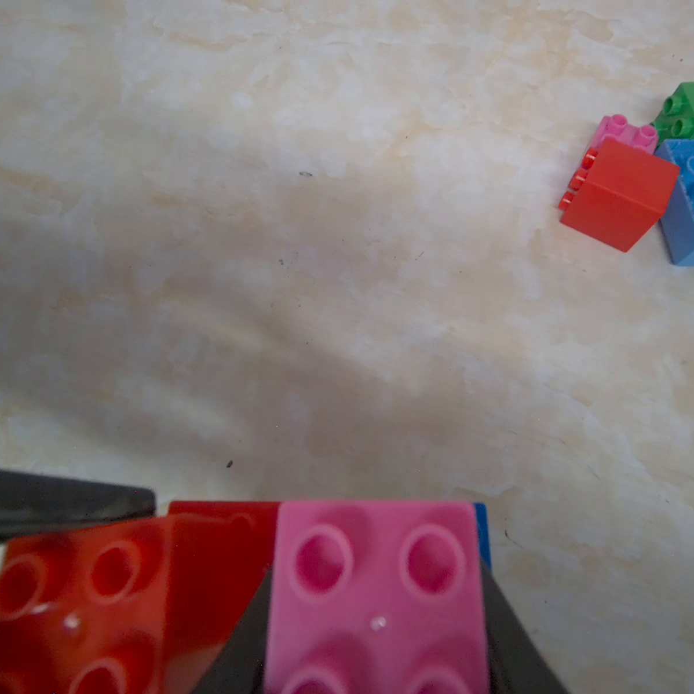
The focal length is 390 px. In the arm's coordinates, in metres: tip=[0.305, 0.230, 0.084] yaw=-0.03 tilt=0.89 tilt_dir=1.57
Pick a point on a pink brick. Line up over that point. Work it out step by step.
Pink brick: pixel (375, 612)
Where the gripper would land: (380, 556)
Error right in the picture: about 0.000 m
Error up in the picture: about -0.004 m
Picture right, in the arm's axes = (cos(yaw), sin(yaw)) = (cos(-0.03), sin(-0.03)) = (1.000, -0.030)
Picture up, in the arm's axes = (-sin(yaw), cos(yaw)) = (0.030, 1.000)
Move = error right * picture right + error up * picture up = 0.000 * (1.000, -0.030) + (-0.004) * (0.030, 1.000) = (0.000, -0.004) m
Goal = tip + move = (0.305, 0.230) + (0.000, -0.004) = (0.305, 0.226) m
Length of the move = sqrt(0.000^2 + (-0.004)^2) = 0.004 m
Lined up already (within 0.02 m)? 0.004 < 0.02, so yes
